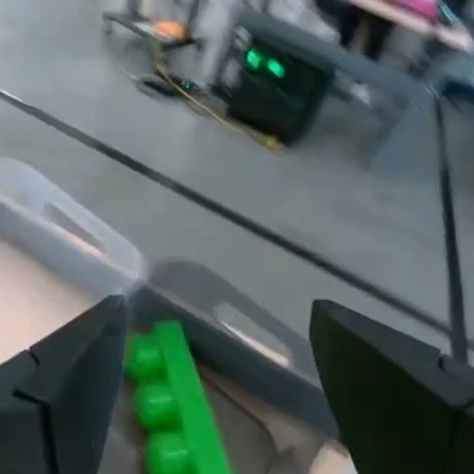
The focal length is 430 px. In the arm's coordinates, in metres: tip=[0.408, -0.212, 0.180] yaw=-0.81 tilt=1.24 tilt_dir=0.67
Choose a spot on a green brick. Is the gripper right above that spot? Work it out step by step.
Green brick: at (168, 398)
Spot straight below the gripper: below the image
Offset right in the image: about 0.023 m
Offset up in the image: about 0.066 m
Image right, in the arm's axes = (cos(yaw), sin(yaw)) = (cos(-0.81), sin(-0.81)) = (0.689, -0.724)
Image up, in the arm's axes = (-sin(yaw), cos(yaw)) = (0.724, 0.689)
Move = offset right * image right + offset up * image up = 0.023 * (0.689, -0.724) + 0.066 * (0.724, 0.689) = (0.064, 0.029) m
New position = tip + move = (0.408, -0.212) + (0.064, 0.029) = (0.472, -0.183) m
Length of the move = sqrt(0.064^2 + 0.029^2) = 0.070 m
Lined up (within 0.02 m)? 0.070 >= 0.02, so no
